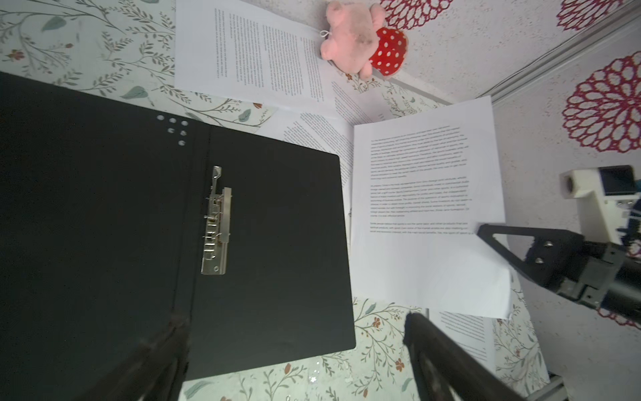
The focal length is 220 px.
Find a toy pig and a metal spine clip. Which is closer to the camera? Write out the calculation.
Toy pig: pixel (350, 45), depth ≈ 45.2 cm
Metal spine clip: pixel (219, 209), depth ≈ 30.7 cm
Compare the depths: 30.7 < 45.2
Answer: metal spine clip
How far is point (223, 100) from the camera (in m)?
0.36
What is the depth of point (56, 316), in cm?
21.5
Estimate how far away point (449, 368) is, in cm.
6.9
